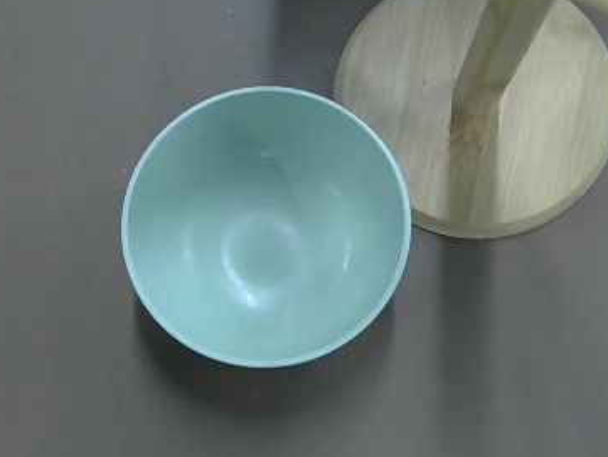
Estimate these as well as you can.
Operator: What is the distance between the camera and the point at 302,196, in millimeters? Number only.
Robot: 406
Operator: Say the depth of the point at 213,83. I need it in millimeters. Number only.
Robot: 438
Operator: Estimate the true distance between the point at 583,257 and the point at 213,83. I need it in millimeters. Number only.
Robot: 220
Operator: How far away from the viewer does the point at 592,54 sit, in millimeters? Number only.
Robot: 424
